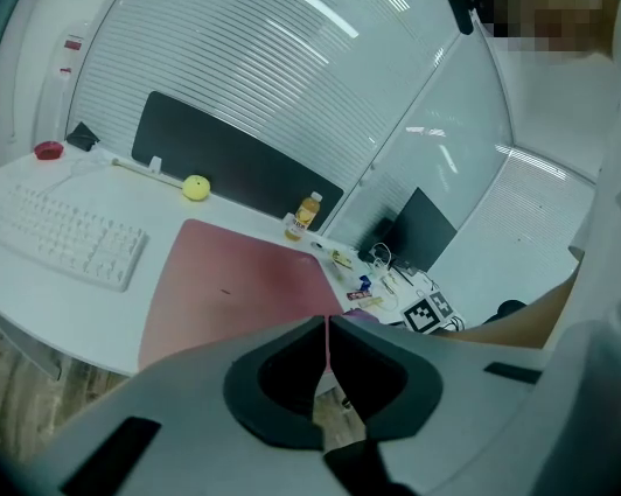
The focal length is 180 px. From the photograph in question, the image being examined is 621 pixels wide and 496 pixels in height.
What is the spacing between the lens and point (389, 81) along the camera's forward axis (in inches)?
19.03

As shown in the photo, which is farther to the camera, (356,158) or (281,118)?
(356,158)

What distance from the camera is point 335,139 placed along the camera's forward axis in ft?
1.963

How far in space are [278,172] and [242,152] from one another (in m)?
0.142

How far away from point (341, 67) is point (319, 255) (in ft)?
2.339

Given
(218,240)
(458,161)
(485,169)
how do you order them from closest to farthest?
(218,240)
(458,161)
(485,169)

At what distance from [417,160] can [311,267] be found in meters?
0.772

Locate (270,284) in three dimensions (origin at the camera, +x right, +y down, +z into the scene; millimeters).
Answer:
(-97, 87, 421)

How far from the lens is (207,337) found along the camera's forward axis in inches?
9.68

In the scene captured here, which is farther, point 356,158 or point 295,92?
point 356,158

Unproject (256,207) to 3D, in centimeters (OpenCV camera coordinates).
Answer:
(-21.0, -15.4, 65.6)

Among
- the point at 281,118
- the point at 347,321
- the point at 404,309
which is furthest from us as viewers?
the point at 281,118

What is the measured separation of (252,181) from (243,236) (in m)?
0.217

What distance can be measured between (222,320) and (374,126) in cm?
81.0

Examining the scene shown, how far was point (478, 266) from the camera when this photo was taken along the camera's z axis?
1.126 metres

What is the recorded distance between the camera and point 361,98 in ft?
1.694

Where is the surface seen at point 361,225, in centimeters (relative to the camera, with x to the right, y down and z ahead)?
(26.9, -11.7, 90.4)

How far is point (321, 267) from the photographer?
0.617 meters

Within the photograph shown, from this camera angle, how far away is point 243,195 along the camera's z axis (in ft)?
2.012

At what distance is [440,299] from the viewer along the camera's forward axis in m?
0.285

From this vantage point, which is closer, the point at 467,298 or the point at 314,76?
the point at 314,76

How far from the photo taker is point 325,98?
496mm

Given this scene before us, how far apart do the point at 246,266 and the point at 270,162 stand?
0.368m
